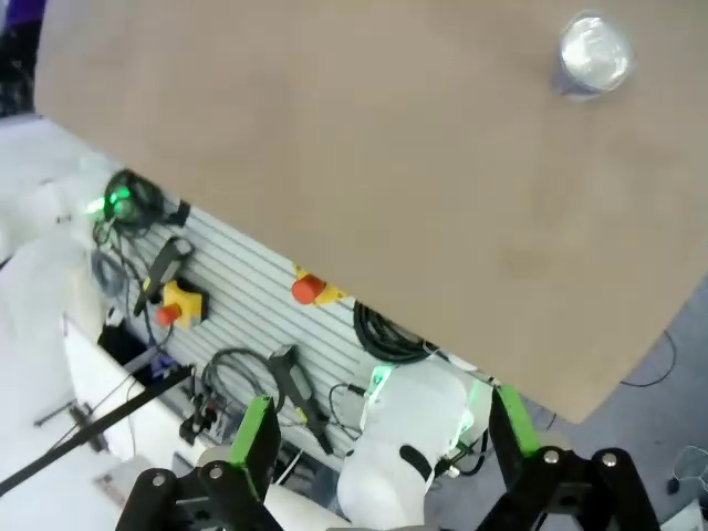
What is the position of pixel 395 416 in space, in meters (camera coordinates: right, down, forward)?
(0.055, 0.194, 0.518)

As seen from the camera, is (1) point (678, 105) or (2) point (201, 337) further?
(2) point (201, 337)

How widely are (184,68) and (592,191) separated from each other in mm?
520

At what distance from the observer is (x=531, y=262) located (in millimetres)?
385

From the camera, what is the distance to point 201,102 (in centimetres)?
47.1

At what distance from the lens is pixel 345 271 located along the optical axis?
477 millimetres

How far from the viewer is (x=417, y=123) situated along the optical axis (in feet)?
1.244

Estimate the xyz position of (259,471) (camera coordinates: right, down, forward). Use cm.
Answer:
(-3.1, 6.5, 11.8)

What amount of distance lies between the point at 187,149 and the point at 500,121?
0.408m

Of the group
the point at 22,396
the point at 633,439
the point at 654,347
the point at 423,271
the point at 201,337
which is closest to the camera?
the point at 423,271

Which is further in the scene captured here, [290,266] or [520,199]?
[290,266]

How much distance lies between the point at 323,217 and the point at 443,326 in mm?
188

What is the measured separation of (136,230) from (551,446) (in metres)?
0.838

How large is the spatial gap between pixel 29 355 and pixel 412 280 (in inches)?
88.48

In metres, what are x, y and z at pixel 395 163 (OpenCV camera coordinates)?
(0.042, -0.115, 0.405)

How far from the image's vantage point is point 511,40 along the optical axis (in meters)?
0.311

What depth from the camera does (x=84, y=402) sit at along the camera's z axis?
116.2cm

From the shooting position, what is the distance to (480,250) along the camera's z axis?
0.403 m

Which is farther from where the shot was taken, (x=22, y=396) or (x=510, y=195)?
(x=22, y=396)

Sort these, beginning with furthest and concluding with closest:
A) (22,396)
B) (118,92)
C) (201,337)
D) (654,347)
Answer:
(22,396)
(654,347)
(201,337)
(118,92)

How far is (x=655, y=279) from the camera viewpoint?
0.332m

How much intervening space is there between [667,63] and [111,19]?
0.772 metres

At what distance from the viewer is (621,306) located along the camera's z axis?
0.358 metres
